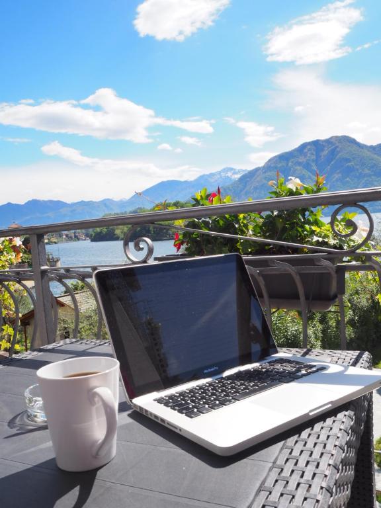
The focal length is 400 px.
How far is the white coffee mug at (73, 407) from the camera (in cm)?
58.0
